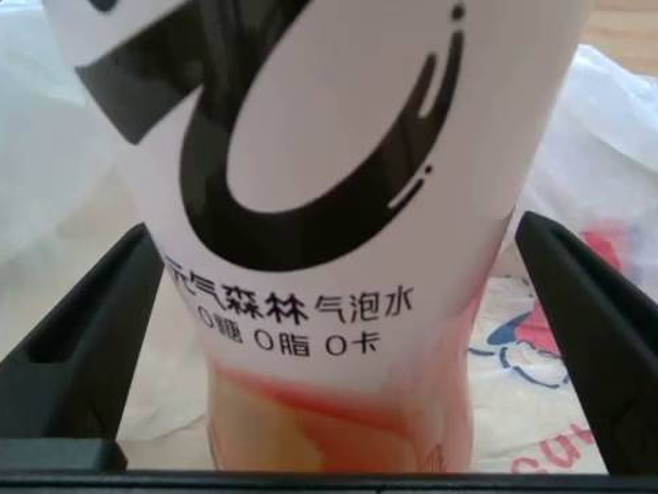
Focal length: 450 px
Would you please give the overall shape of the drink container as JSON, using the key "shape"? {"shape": "cylindrical"}
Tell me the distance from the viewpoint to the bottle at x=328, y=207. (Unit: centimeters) 5.0
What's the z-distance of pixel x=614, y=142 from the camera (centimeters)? 17.3
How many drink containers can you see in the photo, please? There is one drink container in the photo.
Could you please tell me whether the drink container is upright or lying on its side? The drink container is upright.
